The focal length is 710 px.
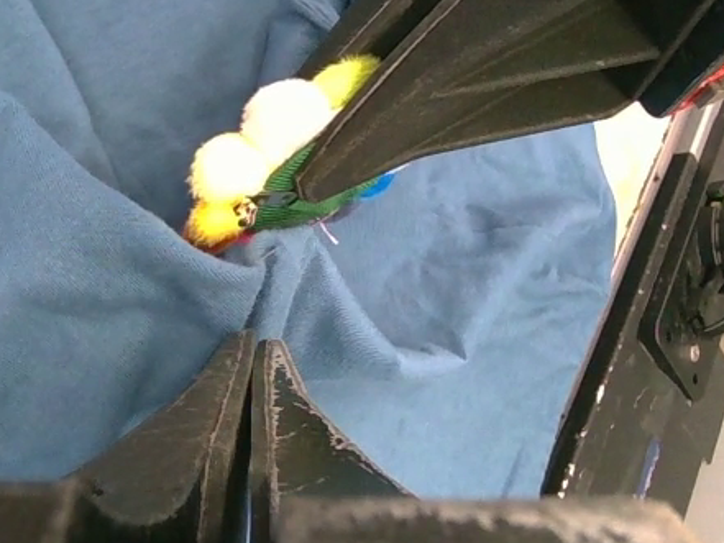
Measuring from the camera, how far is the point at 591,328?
35.4 centimetres

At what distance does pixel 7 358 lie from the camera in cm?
14.9

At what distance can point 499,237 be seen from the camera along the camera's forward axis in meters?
0.299

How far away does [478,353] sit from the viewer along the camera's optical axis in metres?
0.299

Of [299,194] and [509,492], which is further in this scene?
[509,492]

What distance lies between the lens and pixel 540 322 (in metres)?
0.327

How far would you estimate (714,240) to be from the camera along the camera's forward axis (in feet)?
1.416

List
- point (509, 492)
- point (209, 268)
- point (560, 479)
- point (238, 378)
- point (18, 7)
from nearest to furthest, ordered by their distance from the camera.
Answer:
1. point (238, 378)
2. point (209, 268)
3. point (18, 7)
4. point (509, 492)
5. point (560, 479)

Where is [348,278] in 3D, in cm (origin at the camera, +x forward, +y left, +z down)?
(25.3, 0.5, 0.2)

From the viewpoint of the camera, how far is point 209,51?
0.700 ft

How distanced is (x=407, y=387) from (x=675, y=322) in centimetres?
20.8

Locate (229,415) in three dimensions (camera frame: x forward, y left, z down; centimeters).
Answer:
(9.8, 1.9, 2.0)

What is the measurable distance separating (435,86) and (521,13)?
0.023 meters

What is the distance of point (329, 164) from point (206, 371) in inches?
2.16

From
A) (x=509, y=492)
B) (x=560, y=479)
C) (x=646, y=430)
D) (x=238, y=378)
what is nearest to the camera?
(x=238, y=378)

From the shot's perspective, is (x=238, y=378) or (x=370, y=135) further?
(x=370, y=135)

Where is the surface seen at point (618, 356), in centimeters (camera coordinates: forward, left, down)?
(38.5, -13.2, 4.4)

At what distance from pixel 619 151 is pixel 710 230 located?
0.082 meters

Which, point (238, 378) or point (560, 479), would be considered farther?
point (560, 479)

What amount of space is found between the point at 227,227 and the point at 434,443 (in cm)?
16.2

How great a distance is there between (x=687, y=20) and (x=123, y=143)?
0.142m

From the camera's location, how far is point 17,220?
0.468ft

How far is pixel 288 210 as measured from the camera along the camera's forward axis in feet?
0.526
